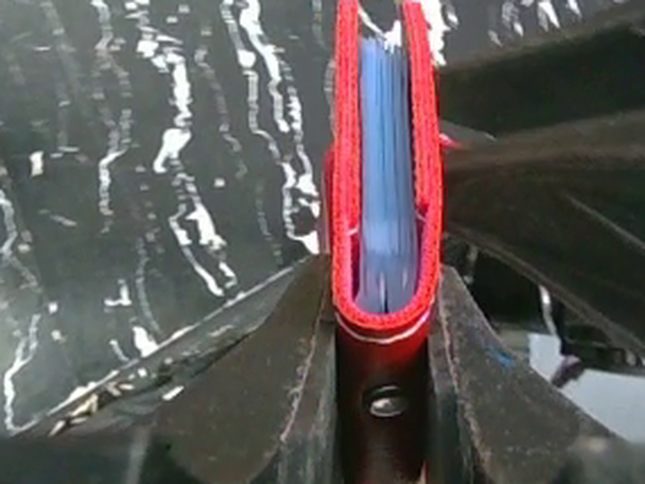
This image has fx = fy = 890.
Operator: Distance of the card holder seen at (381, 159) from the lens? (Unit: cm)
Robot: Looks like 12.4 centimeters.
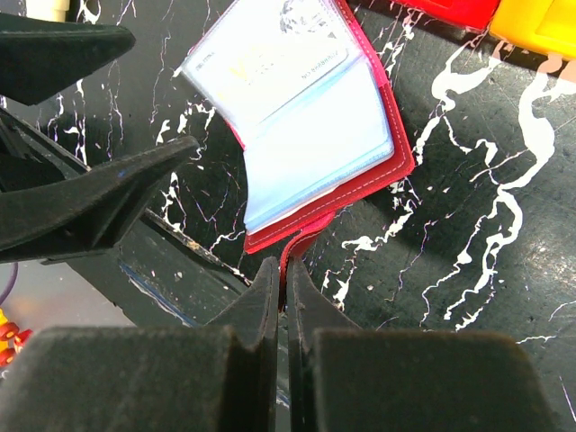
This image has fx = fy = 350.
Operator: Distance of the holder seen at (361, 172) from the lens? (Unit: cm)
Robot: Looks like 16.0 centimeters.
